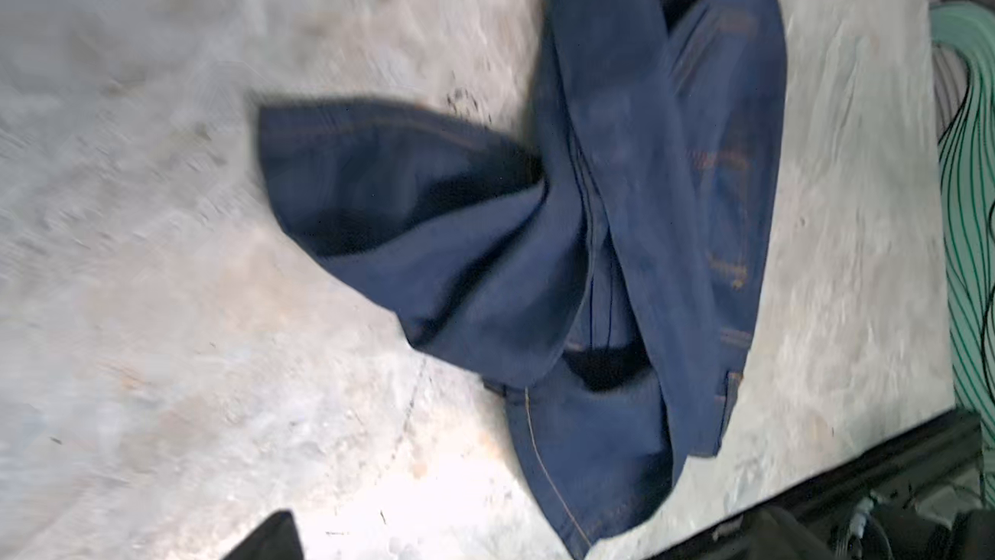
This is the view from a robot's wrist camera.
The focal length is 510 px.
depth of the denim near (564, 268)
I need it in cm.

Approximately 29 cm.

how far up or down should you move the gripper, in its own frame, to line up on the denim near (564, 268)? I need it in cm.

Move the gripper 6 cm down.

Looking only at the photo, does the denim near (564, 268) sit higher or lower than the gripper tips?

In the photo, the denim near (564, 268) appears higher than the gripper tips.

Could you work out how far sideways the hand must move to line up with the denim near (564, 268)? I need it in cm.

I'd say 2 cm right.

